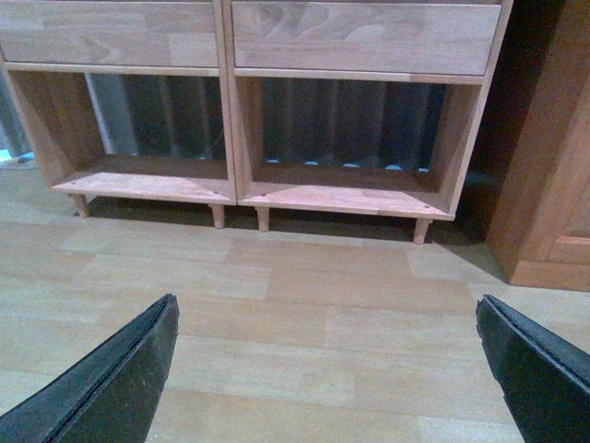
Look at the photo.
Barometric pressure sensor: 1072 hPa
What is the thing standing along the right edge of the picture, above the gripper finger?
It looks like part of a brown wooden cabinet.

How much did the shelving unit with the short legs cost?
I can't tell its price from the photo.

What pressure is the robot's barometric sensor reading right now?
1072 hPa

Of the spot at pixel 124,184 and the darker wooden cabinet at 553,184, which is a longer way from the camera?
the spot at pixel 124,184

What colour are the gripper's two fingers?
Black or dark grey

